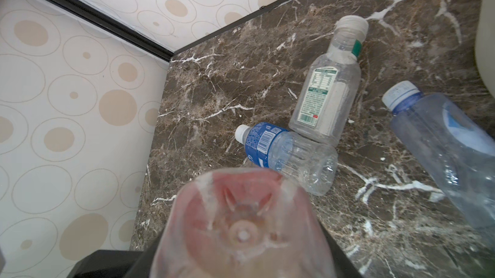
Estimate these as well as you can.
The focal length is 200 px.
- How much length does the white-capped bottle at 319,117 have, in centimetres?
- About 16.4 cm
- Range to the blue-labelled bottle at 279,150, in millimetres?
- About 272 mm
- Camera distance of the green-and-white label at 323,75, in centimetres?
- About 25.9 cm
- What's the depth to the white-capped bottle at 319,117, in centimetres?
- About 24.7 cm
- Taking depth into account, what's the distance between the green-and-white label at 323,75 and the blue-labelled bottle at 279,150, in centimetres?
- About 10.8 cm
